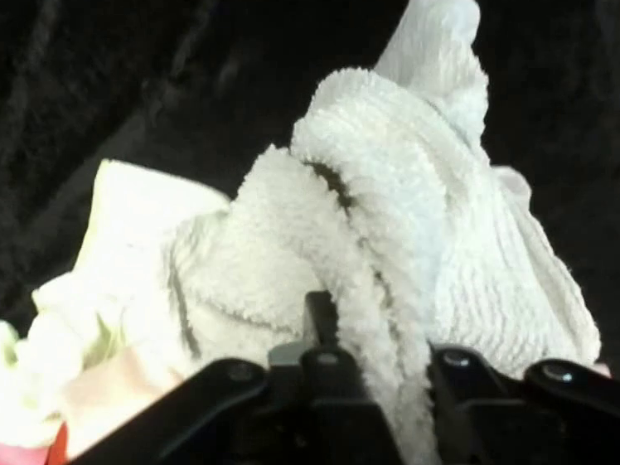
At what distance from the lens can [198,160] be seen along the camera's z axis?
0.38 m

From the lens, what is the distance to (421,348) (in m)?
0.13

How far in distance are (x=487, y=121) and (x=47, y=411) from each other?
299 millimetres

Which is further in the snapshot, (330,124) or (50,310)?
(50,310)

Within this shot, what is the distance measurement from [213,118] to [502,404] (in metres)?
0.30

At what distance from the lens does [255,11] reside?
0.39m

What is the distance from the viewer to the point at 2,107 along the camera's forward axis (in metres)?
0.37

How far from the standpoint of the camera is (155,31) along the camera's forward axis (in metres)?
0.38

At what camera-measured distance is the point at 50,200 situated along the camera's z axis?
0.37m

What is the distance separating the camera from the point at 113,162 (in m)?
0.35

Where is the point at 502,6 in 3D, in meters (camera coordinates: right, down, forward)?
(0.116, -0.138, 0.390)

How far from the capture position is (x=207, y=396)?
111mm

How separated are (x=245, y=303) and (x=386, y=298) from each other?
39 mm

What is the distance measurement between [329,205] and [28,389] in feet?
0.70

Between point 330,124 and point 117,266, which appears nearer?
point 330,124

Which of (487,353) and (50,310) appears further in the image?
(50,310)

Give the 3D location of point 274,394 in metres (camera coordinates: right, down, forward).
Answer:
(-0.007, 0.033, 0.122)

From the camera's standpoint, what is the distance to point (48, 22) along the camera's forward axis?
38.0 cm

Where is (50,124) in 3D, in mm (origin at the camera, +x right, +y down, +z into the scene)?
(-165, -69, 374)

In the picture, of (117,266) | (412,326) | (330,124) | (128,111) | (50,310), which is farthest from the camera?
(128,111)

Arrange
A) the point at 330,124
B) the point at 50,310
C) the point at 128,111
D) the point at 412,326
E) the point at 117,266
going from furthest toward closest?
the point at 128,111, the point at 117,266, the point at 50,310, the point at 330,124, the point at 412,326

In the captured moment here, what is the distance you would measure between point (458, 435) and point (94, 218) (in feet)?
0.99

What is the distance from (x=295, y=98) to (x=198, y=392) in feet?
0.96
